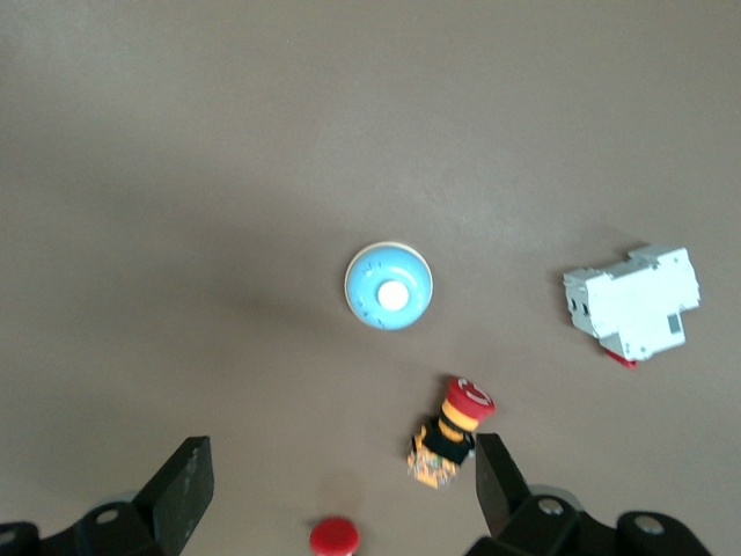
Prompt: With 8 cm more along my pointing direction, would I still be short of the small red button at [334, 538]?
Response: Yes

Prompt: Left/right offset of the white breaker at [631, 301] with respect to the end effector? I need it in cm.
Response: My estimate is 19.2 cm to the right.

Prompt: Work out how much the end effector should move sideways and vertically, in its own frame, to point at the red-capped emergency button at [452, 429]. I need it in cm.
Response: The in-plane displacement from the gripper axis to the red-capped emergency button at [452, 429] amounts to 7.0 cm to the right and 6.9 cm down.

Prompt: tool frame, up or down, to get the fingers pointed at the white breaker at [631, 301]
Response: In gripper coordinates, the vertical direction toward the white breaker at [631, 301] is up.

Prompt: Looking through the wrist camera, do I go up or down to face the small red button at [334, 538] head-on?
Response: It has to go down to point at the small red button at [334, 538].

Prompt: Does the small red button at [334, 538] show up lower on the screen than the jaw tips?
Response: Yes.

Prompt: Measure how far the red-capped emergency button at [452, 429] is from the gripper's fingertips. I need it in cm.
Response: I'd put it at 18.5 cm.

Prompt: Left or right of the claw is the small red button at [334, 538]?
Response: The small red button at [334, 538]? left.

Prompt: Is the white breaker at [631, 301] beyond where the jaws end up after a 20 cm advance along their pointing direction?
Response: No

